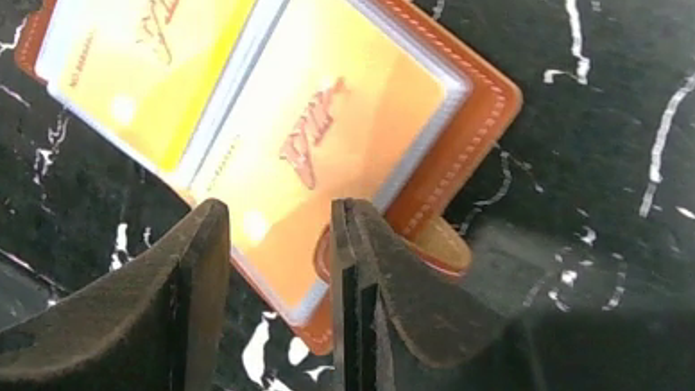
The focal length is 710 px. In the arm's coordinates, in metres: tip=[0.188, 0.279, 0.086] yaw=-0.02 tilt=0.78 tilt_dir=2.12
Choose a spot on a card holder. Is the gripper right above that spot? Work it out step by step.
Card holder: pixel (452, 151)
Spot straight below the gripper: (368, 154)
Gap right in the image ≈ 0.022 m
Gap up in the image ≈ 0.003 m
Image right, in the arm's axes = (cos(yaw), sin(yaw)) = (cos(-0.02), sin(-0.02)) = (1.000, -0.020)
Image up, in the arm's axes = (-sin(yaw), cos(yaw)) = (0.020, 1.000)
Move = gap right * image right + gap up * image up = 0.022 * (1.000, -0.020) + 0.003 * (0.020, 1.000) = (0.022, 0.003) m
Target = tip + move = (0.188, 0.279) + (0.022, 0.003) = (0.210, 0.282) m
Distance to move = sqrt(0.022^2 + 0.003^2) = 0.022 m
Lined up (within 0.02 m)? 0.022 >= 0.02, so no
